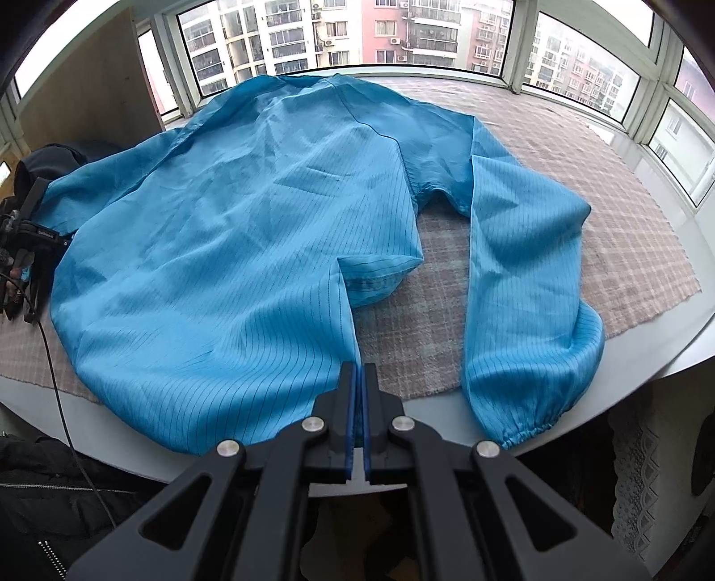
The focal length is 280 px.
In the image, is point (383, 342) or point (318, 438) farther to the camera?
point (383, 342)

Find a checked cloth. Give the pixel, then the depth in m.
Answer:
(581, 188), 0.310 m

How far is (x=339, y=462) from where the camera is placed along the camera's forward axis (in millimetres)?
65

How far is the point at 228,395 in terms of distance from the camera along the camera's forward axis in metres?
0.154

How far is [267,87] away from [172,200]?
300 mm

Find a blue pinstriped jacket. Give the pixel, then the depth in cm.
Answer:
(250, 250), 24.1 cm

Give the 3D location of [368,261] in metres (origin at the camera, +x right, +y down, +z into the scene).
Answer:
(0.007, -0.027, 0.199)

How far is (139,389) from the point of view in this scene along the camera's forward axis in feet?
0.484

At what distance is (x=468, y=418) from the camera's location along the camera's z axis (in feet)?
0.597

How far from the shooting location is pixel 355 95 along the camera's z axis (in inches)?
14.58

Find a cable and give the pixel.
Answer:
[53, 379]

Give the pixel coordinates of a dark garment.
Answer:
(58,491)

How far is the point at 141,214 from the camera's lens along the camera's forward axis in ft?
0.942

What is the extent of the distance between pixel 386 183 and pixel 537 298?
18.3 cm

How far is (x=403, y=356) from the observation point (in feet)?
0.678

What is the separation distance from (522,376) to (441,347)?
0.226 feet

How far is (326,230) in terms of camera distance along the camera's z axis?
23.3cm

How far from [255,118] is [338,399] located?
1.599ft

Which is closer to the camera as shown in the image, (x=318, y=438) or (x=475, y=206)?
(x=318, y=438)

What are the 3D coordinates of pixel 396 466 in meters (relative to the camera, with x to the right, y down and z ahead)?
(0.010, 0.046, 0.065)

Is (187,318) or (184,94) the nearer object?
(187,318)
